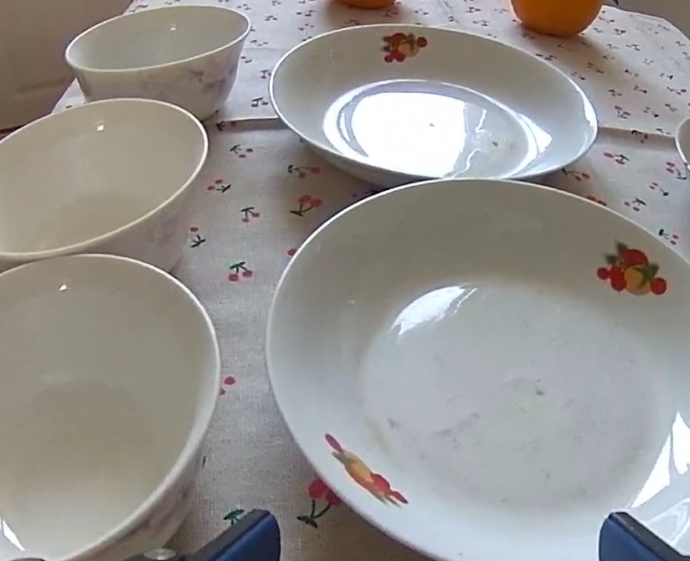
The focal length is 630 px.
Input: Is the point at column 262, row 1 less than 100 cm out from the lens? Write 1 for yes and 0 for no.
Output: 1
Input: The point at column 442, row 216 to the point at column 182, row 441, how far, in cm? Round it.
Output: 14 cm.
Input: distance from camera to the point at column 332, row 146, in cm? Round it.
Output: 34 cm.
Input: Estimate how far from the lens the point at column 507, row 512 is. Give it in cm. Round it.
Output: 19 cm.
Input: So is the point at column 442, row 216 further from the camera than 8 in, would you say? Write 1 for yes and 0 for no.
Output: 1
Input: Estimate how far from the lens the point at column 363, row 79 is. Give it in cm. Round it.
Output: 39 cm.
